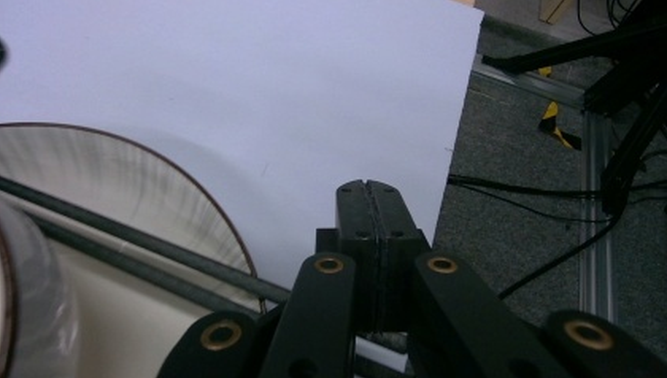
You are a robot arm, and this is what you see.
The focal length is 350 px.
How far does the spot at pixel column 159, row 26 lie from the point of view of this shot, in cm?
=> Somewhere near 19.7 centimetres.
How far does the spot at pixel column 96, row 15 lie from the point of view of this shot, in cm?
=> Somewhere near 19.5 centimetres.
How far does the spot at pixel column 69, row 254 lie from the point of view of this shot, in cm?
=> Somewhere near 12.4 centimetres.
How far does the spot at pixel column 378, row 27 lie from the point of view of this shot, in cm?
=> Somewhere near 21.5 centimetres.
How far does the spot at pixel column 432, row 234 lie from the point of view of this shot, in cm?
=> Somewhere near 16.4 centimetres.
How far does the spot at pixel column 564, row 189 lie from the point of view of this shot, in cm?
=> Somewhere near 100.9 centimetres.
